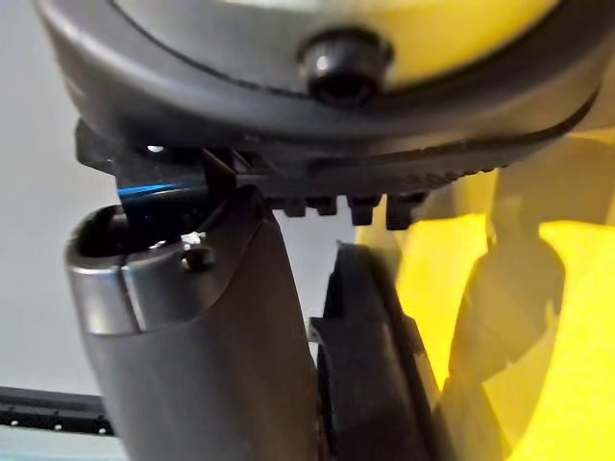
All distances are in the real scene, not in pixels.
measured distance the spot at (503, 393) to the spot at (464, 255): 45mm
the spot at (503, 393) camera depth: 88mm
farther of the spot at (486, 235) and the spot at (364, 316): the spot at (364, 316)
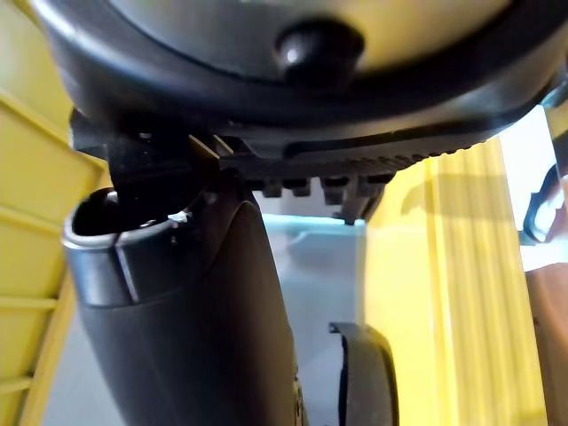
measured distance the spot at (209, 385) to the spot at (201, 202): 43mm
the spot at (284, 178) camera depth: 83mm
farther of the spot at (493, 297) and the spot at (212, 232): the spot at (493, 297)
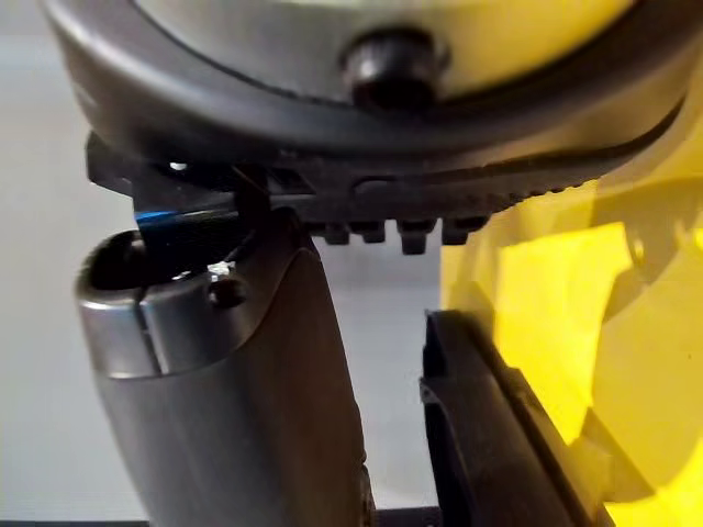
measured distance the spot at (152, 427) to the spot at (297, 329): 28mm
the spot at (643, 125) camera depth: 66mm
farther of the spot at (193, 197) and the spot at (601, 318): the spot at (601, 318)
